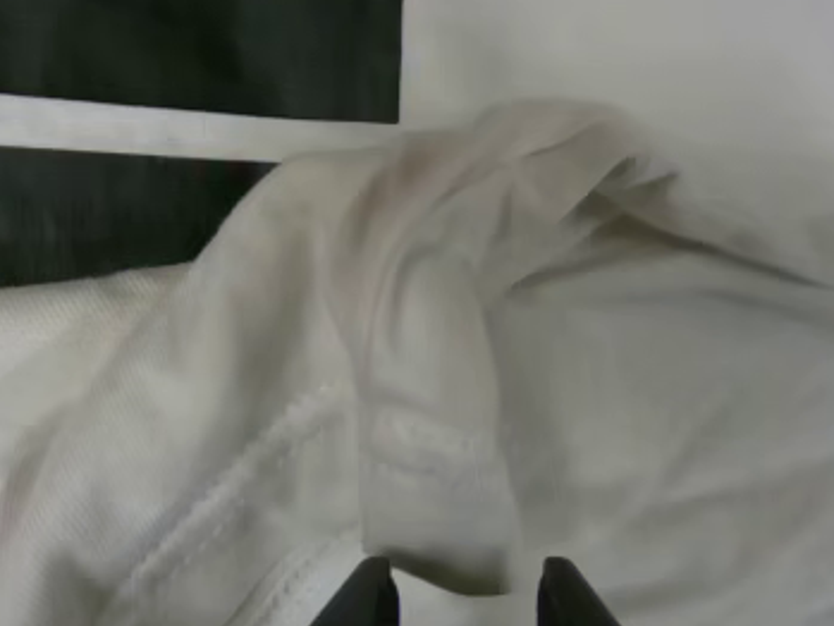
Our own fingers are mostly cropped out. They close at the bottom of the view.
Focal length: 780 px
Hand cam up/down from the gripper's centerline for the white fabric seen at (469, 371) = up
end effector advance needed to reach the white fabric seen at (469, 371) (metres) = 0.036
